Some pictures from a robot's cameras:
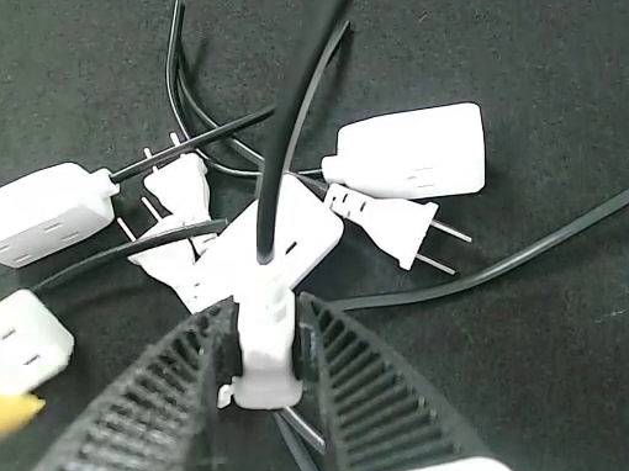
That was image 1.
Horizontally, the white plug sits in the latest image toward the right.
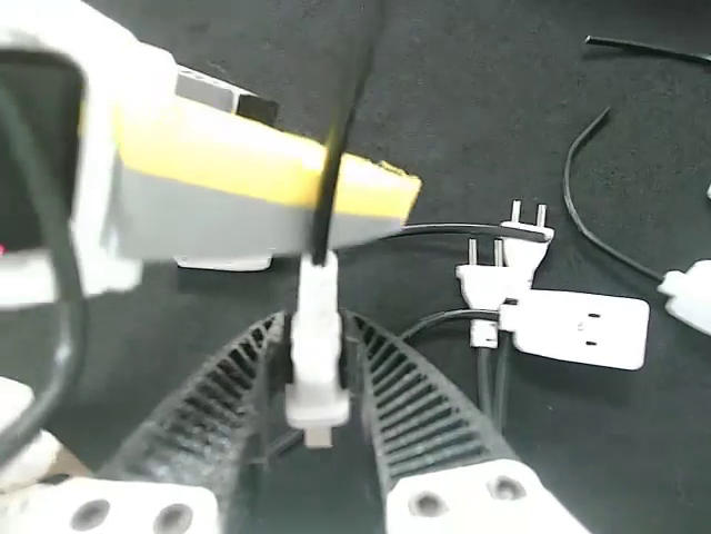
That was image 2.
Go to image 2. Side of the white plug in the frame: right.
